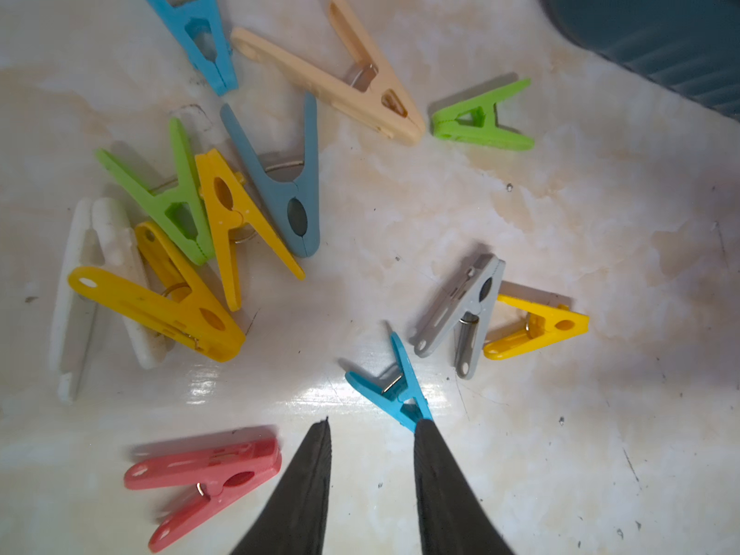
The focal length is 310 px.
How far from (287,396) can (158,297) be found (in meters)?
0.065

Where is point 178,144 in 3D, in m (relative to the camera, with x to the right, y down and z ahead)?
(-0.068, -0.045, 0.109)

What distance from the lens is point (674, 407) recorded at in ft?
0.643

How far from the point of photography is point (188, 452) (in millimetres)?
131

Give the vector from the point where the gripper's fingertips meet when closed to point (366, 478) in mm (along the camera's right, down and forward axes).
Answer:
(-1, 43, 56)

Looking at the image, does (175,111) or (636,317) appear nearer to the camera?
(175,111)

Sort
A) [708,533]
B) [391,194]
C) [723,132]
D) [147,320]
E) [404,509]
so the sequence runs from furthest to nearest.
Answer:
1. [708,533]
2. [723,132]
3. [404,509]
4. [391,194]
5. [147,320]

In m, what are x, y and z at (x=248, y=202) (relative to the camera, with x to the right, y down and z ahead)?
(-0.045, -0.026, 0.114)

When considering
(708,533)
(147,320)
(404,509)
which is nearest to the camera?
(147,320)

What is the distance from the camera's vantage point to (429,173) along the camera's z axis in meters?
0.142

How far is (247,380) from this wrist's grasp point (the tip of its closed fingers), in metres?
0.064

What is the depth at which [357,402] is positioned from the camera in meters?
0.147

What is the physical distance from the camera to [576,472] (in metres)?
0.183

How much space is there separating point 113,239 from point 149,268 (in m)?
0.017

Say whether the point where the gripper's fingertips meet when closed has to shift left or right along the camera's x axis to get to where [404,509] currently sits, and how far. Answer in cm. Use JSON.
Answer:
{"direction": "right", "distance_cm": 1.8}

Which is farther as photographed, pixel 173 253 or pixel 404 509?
pixel 404 509

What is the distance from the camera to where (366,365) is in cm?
14.6

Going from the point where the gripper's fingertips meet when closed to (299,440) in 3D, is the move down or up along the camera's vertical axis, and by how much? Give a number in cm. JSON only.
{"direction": "down", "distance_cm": 2.2}

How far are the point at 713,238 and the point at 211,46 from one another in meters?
0.282

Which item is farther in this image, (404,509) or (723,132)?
(723,132)

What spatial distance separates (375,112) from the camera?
0.120m

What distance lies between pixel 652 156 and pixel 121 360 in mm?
274

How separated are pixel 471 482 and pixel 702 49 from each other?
0.215 metres

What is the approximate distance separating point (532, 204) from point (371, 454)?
140 mm

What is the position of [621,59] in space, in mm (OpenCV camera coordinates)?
(125, -101, 152)

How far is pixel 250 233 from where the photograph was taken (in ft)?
0.403

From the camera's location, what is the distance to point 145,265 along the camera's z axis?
0.391ft
